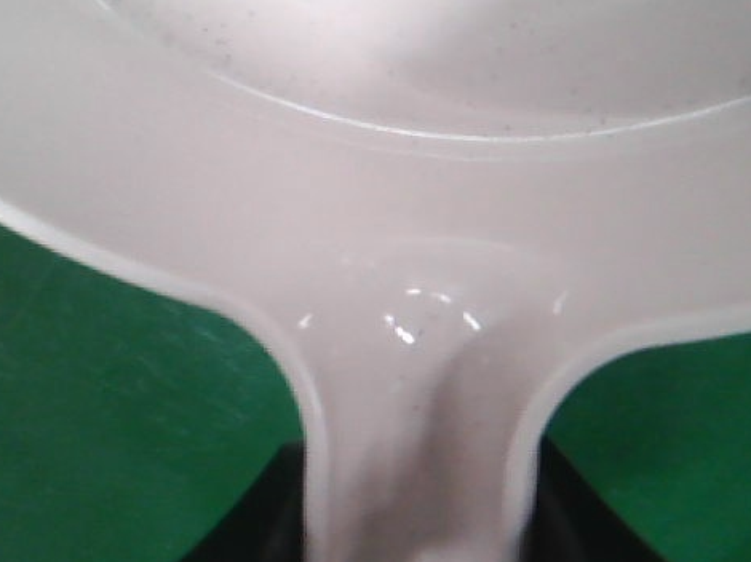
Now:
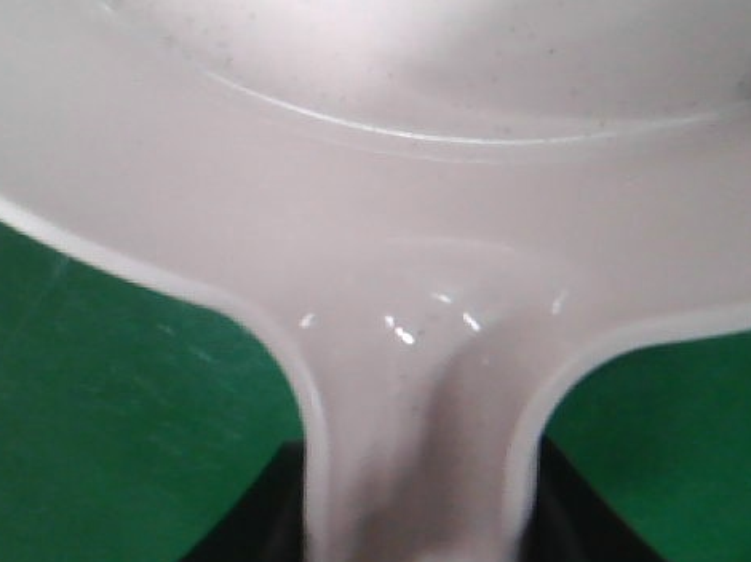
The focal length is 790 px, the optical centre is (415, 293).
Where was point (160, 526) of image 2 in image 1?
[166, 506]
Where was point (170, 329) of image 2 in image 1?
[174, 309]
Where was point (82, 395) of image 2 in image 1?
[86, 375]
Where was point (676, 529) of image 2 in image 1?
[684, 508]
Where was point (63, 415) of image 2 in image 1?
[67, 396]
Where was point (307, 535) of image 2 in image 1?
on the gripper
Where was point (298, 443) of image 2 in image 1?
on the gripper
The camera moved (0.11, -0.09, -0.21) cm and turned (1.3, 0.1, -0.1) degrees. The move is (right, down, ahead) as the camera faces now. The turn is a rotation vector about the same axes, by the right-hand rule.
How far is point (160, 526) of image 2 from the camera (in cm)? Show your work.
In image 1: (166, 506)
Lens distortion: small
Corrected for the turn = (166, 506) rotated by (-1.3, -0.1, 0.1) degrees = (162, 525)
Disparity in x = 162 - 160 = 2 px, too small to triangulate
Estimated depth ≈ 22.4 cm
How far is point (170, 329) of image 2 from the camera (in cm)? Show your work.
In image 1: (174, 309)
Lens distortion: small
Corrected for the turn = (174, 309) rotated by (-1.3, -0.1, 0.1) degrees = (172, 327)
Disparity in x = 172 - 170 = 2 px, too small to triangulate
Estimated depth ≈ 19.8 cm
